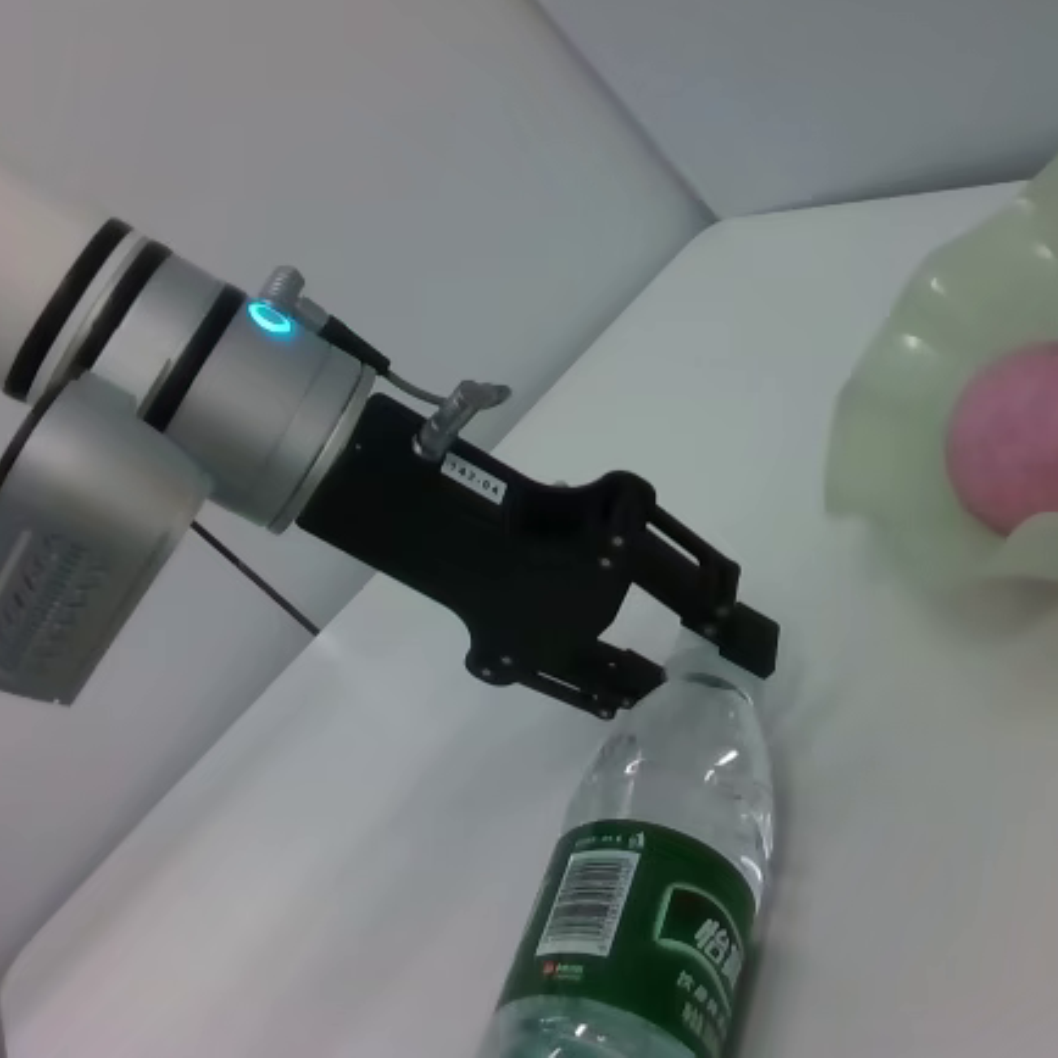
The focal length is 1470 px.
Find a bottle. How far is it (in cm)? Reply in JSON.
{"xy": [637, 942], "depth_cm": 37.2}
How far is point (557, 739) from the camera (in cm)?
57.9
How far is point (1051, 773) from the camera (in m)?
0.392
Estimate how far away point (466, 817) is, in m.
0.581
